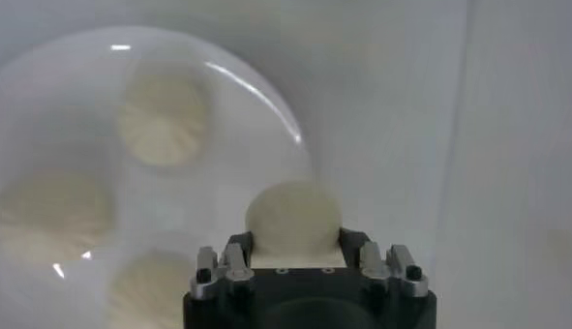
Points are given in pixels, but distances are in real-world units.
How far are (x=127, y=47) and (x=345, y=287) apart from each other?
25.6cm

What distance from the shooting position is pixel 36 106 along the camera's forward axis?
256mm

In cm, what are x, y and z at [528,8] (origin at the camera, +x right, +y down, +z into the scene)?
(31.5, -20.3, 41.3)

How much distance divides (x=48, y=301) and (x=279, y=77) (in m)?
0.298

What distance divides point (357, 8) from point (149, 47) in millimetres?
236

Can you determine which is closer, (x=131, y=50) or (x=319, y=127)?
(x=131, y=50)

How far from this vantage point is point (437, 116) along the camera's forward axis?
41.8 centimetres

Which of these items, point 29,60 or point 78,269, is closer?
point 29,60

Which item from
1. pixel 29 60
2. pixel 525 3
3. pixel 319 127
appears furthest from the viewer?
pixel 525 3

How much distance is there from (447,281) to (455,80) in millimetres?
269

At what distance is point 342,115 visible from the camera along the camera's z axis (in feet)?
1.211

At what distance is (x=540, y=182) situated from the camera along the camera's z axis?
1.406 feet

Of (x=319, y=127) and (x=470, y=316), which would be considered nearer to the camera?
(x=319, y=127)

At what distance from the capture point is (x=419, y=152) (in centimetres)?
41.0

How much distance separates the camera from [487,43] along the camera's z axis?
41.9 centimetres

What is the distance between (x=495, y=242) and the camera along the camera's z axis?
43.2 centimetres

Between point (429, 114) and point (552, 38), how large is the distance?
19.2 centimetres

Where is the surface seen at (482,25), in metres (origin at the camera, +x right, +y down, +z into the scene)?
(0.260, -0.183, 0.420)

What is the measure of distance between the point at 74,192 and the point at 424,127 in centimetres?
39.5

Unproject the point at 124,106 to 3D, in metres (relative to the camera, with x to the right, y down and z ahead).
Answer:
(-0.145, -0.051, 0.283)

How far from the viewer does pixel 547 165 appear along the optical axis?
428 millimetres

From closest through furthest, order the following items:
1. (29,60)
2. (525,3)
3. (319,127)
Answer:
1. (29,60)
2. (319,127)
3. (525,3)

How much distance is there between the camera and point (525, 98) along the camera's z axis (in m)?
0.420
